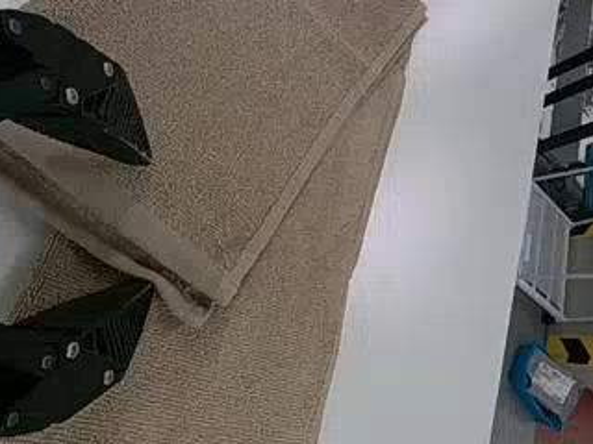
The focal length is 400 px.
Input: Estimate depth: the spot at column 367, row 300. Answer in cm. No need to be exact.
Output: About 28 centimetres
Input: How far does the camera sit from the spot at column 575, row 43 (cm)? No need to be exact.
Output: About 279 centimetres
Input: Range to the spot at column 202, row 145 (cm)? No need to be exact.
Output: About 23 centimetres
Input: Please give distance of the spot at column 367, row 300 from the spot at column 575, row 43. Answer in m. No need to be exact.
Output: About 3.41 metres
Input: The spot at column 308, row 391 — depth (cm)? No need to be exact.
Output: About 24 centimetres
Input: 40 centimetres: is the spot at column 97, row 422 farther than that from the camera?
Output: No
